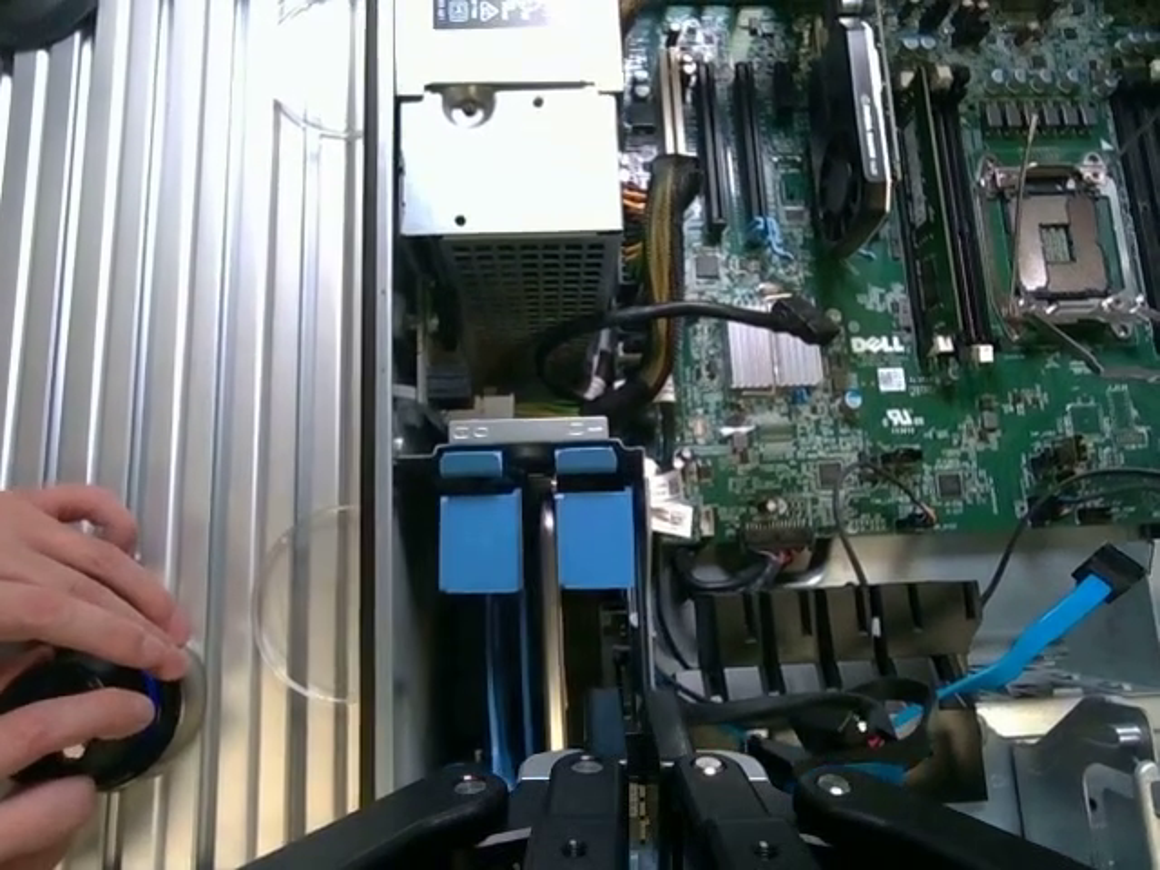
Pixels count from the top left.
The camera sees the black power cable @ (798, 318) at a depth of 26.9 cm.
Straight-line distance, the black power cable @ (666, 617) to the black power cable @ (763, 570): 5.0 cm.
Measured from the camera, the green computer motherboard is 37.3 cm away.
